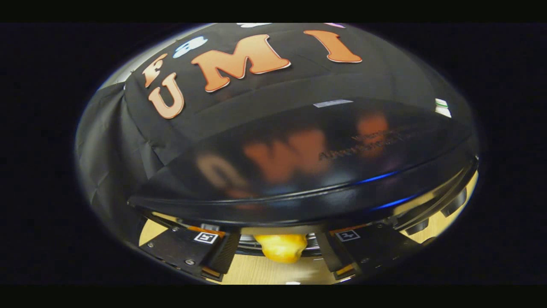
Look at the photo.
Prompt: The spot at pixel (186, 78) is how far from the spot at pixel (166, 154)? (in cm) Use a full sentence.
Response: The segment joining the spot at pixel (166, 154) and the spot at pixel (186, 78) has a length of 64.4 cm.

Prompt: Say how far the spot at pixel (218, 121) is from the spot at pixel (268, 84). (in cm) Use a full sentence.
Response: Measured point to point, the spot at pixel (218, 121) and the spot at pixel (268, 84) are 32.8 cm apart.

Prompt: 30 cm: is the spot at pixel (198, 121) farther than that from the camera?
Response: yes

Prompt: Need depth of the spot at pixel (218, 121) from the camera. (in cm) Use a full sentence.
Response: As far as I can tell, the spot at pixel (218, 121) is 65.4 cm from the camera.

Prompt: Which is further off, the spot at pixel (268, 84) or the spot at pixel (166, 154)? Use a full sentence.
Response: Seen from the camera, of the spot at pixel (268, 84) and the spot at pixel (166, 154) the further one is the spot at pixel (166, 154).

